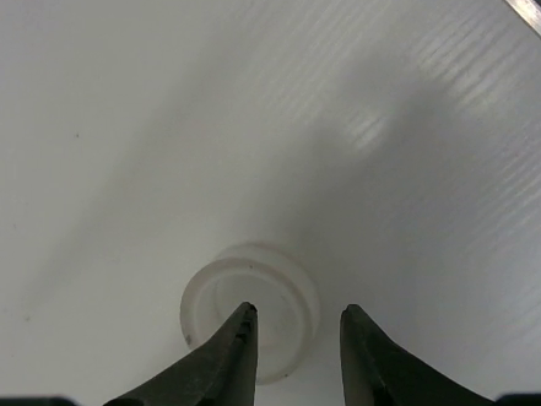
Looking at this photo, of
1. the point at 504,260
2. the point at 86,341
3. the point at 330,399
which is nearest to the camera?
the point at 504,260

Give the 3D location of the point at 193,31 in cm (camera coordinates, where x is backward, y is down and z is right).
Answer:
(-18.0, -6.1, -2.7)

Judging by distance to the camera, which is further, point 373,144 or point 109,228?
point 109,228

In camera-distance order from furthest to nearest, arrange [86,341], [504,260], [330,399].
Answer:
[86,341]
[330,399]
[504,260]

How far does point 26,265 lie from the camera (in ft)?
0.712

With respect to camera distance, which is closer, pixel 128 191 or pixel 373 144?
pixel 373 144

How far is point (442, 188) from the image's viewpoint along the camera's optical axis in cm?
16.6

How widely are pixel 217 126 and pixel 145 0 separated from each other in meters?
0.052

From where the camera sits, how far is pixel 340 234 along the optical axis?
0.178 m

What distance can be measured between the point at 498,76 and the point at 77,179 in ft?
0.535

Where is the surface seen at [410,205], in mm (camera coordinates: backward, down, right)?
(-170, 1, 50)

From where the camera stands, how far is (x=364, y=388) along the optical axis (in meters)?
0.084

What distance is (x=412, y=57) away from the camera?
16.2cm

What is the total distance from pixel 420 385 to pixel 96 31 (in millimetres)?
172

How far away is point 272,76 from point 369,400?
126mm

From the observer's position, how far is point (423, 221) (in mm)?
169

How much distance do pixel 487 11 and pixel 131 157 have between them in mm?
137

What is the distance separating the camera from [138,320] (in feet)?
0.680

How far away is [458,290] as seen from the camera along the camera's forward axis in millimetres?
170

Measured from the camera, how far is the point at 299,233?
7.17 inches

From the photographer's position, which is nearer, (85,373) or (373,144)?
(373,144)

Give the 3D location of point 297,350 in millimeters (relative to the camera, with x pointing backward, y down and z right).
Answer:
(-188, 59, 11)

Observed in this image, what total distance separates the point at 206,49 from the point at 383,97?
0.216 feet
